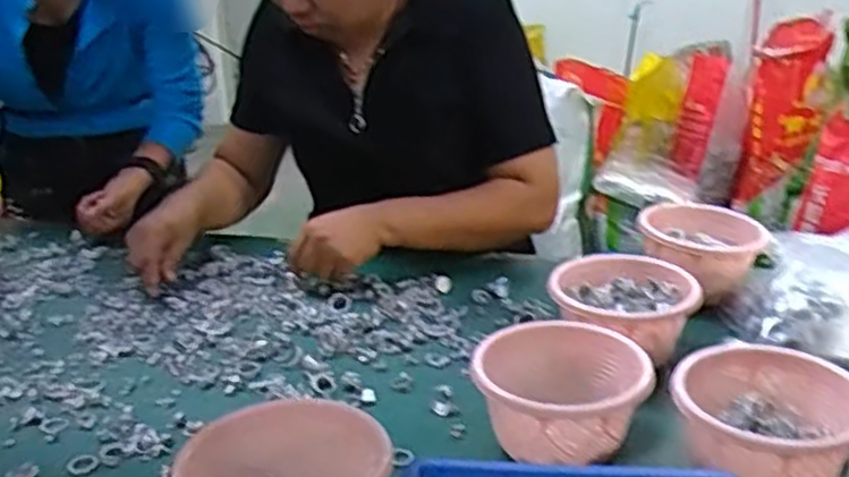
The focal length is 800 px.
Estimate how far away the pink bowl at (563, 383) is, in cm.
69.7
